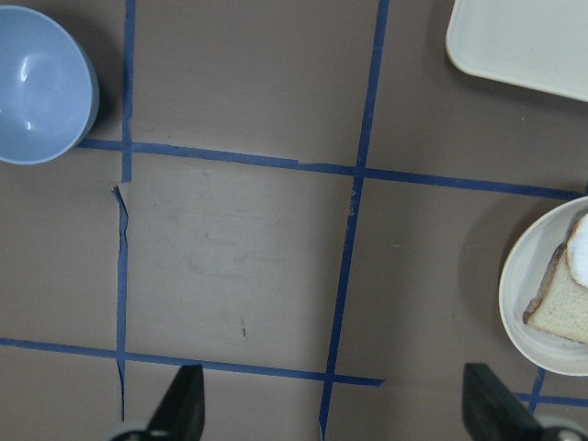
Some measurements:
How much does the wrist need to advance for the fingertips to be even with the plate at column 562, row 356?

29.9 cm

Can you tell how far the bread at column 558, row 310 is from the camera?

44.9 cm

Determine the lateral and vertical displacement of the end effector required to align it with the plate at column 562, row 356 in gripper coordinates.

Right by 28.0 cm and down by 12.5 cm

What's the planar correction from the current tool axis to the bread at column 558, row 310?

Right by 26.2 cm and down by 6.8 cm

